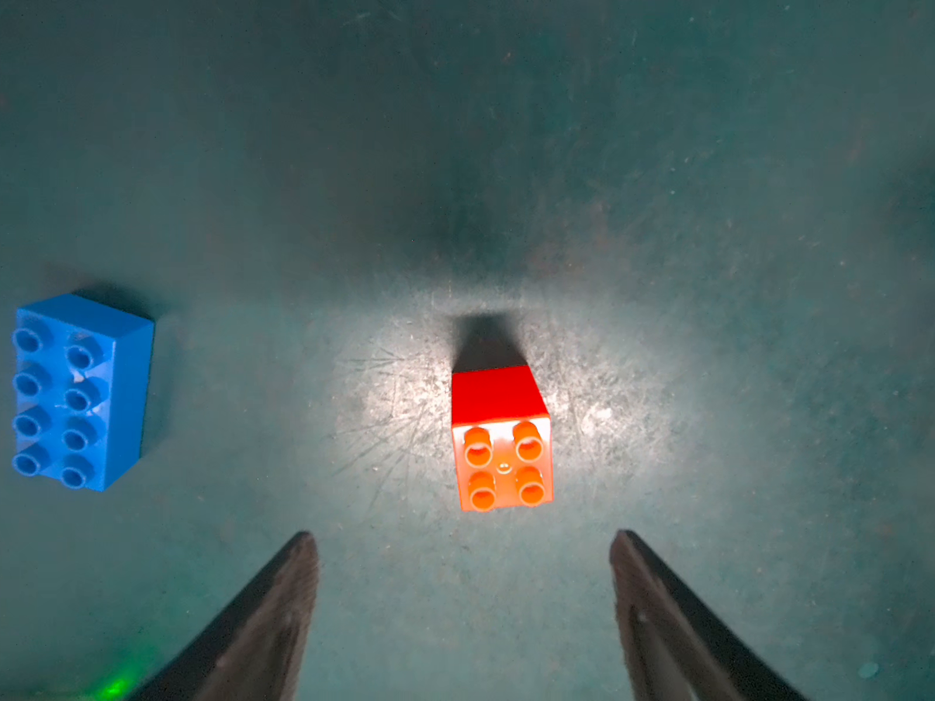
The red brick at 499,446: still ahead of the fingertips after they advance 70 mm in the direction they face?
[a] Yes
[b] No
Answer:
[b]
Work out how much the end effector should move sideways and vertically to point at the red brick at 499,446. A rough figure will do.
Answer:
11 mm right; 4 mm up
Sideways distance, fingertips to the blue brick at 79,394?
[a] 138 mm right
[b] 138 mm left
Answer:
[b]
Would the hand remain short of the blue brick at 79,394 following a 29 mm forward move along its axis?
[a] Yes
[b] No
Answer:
[a]
